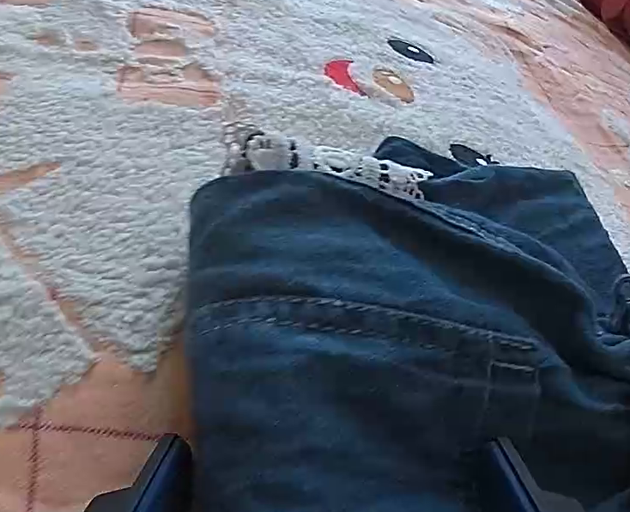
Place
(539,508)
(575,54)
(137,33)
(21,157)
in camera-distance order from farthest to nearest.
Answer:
(575,54) → (137,33) → (21,157) → (539,508)

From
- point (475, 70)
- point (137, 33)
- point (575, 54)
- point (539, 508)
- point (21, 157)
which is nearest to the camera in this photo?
point (539, 508)

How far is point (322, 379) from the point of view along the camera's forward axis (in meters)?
0.104

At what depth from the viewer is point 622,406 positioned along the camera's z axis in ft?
0.400

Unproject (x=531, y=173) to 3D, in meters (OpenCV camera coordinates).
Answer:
(0.090, -0.036, 0.207)

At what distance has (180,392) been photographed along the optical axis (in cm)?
12.9

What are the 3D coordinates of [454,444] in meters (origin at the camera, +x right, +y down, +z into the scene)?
(0.030, 0.041, 0.107)

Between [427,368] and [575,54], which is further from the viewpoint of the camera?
[575,54]

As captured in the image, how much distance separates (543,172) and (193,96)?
0.506 feet

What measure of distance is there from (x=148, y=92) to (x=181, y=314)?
0.370 ft

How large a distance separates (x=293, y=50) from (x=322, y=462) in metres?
0.232

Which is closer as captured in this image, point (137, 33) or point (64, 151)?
point (64, 151)

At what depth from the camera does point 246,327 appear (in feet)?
0.359

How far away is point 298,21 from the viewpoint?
0.298 m

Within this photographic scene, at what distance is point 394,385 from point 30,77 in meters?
0.195

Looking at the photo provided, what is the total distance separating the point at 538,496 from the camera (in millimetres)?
85

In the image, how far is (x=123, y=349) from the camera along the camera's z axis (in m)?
0.131

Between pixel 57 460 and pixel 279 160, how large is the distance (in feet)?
0.314

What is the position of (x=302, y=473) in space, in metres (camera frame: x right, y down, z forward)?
(-0.003, 0.041, 0.093)

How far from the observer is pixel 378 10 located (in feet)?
1.157

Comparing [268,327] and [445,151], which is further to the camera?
[445,151]

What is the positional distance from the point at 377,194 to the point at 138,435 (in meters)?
0.086

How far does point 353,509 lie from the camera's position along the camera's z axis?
0.301 feet
